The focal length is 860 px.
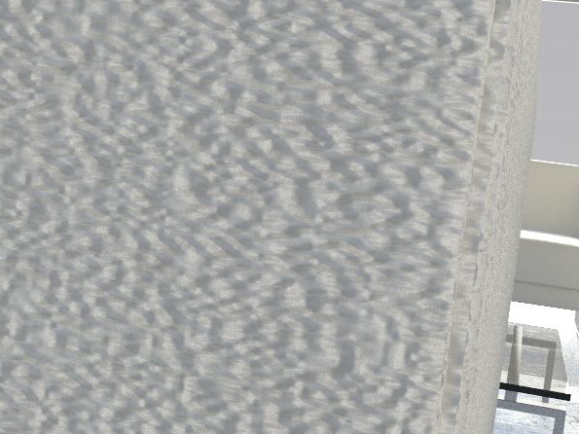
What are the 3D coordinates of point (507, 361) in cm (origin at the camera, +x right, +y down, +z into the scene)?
(42, 28, 163)

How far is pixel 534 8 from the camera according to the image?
0.77ft

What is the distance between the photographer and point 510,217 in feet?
0.96

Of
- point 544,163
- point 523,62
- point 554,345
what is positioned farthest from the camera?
point 544,163

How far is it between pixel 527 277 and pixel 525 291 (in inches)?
2.0

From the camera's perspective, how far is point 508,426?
1880mm

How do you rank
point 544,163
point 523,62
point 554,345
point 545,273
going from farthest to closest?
point 544,163, point 545,273, point 554,345, point 523,62

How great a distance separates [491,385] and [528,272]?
2.55 metres

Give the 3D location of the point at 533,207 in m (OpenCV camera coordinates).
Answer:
(0.98, -0.04, 3.41)

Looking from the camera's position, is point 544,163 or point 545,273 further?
point 544,163

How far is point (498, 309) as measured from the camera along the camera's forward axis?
1.02 feet

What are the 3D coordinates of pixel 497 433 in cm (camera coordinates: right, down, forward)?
(44, 46, 182)

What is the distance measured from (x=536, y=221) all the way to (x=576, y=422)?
1540mm

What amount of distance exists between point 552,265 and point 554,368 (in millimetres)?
1259

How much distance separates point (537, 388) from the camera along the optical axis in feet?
4.69

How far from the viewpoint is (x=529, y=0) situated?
19 cm

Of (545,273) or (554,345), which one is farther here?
(545,273)

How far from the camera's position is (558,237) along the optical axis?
294 centimetres

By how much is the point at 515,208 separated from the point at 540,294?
2.61 metres

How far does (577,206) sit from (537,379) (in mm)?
2025

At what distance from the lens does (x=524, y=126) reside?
31cm

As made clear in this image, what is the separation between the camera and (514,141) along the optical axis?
22cm
